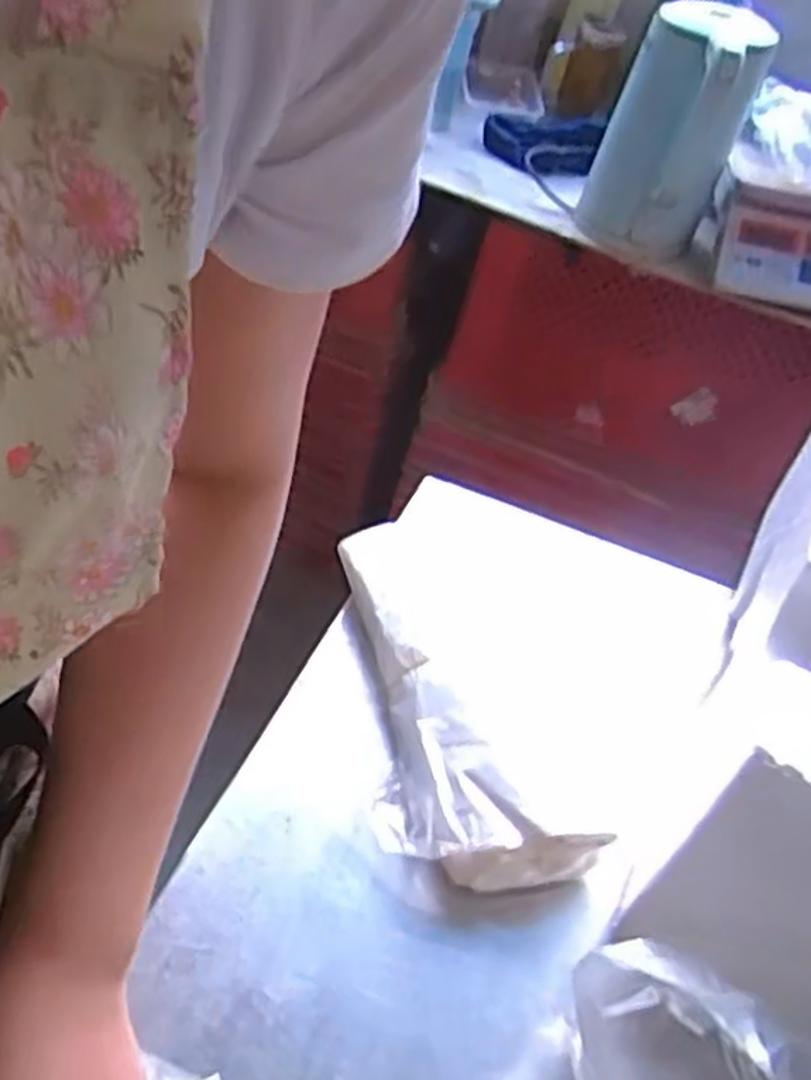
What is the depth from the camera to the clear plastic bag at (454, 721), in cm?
54.3
